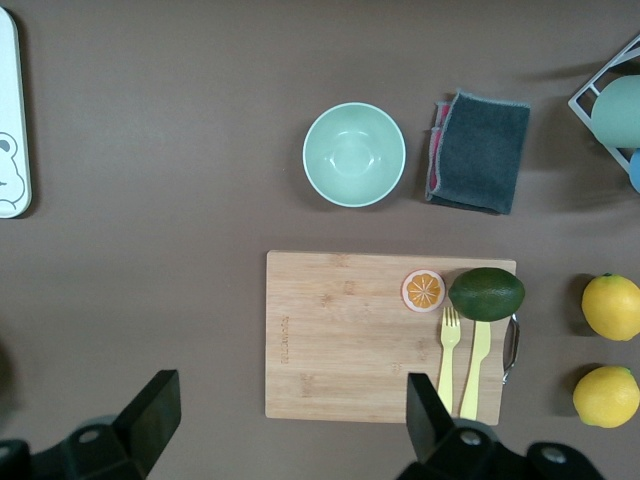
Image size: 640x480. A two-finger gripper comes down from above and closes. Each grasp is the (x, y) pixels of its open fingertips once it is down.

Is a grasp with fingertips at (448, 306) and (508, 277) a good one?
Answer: No

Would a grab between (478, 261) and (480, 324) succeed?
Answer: Yes

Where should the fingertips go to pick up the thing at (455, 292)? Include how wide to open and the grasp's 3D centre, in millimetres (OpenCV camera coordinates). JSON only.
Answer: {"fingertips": [[473, 322], [492, 261]], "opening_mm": 81, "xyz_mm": [200, 64, 481]}

